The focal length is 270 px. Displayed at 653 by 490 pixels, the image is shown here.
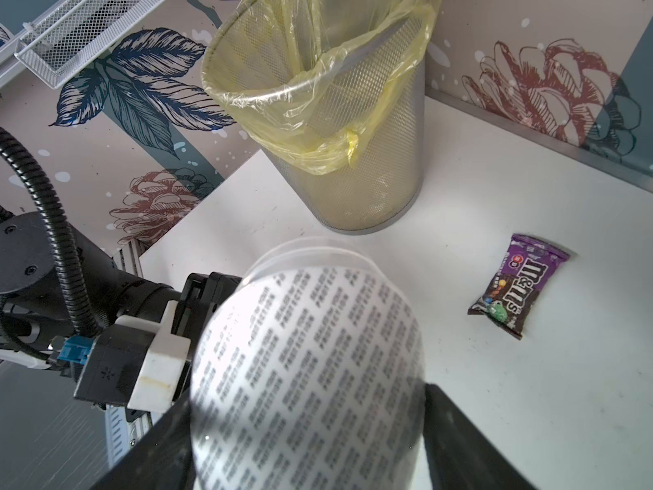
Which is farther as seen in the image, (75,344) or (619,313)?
(619,313)

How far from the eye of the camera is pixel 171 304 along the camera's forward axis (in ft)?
0.706

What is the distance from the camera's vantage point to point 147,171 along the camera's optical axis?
2.071ft

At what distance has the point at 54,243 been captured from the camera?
5.46 inches

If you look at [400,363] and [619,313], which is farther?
[619,313]

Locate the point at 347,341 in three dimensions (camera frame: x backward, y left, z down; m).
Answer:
(-0.076, -0.006, 0.025)

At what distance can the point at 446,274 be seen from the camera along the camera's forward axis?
0.400 meters

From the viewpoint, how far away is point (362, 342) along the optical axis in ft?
0.254

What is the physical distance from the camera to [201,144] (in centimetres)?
66.7

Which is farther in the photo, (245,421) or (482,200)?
(482,200)

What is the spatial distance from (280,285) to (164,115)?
26.60 inches

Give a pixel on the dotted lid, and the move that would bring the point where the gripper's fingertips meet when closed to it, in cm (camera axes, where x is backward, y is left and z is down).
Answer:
(305,374), offset (2.3, 0.2, -1.8)

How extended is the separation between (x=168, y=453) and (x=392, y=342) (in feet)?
0.215

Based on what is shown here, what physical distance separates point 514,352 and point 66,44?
762 mm

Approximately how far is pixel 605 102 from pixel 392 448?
1.701 feet

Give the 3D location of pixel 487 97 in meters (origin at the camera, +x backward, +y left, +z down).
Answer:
(-0.510, -0.292, -0.250)

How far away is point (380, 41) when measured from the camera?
0.220 m

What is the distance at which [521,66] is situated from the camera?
434 millimetres
